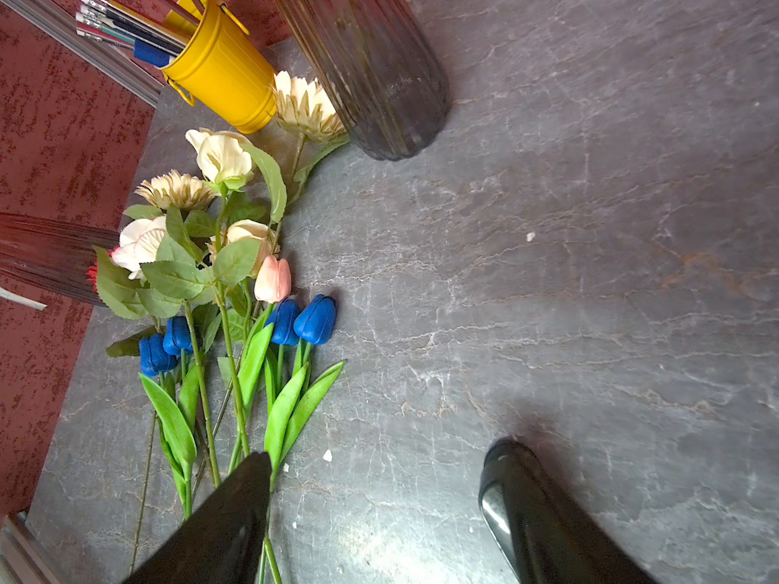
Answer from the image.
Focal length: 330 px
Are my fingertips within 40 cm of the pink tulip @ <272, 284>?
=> yes
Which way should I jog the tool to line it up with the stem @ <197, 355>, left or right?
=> Easy: left.
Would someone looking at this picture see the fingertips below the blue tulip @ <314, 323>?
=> Yes.
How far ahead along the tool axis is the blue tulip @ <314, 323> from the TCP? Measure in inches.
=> 7.4 in more.
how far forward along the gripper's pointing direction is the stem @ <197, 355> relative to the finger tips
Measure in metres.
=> 0.228 m.
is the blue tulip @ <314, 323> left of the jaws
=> yes
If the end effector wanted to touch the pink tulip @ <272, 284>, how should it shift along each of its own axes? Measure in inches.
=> Shift 4.4 in left, 2.3 in down and 9.1 in forward.
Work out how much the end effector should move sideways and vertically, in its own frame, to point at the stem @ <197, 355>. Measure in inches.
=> The in-plane displacement from the gripper axis to the stem @ <197, 355> amounts to 8.1 in left and 5.5 in down.
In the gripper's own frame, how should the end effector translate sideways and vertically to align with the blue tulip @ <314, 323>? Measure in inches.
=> It's 2.5 in left and 2.9 in down.
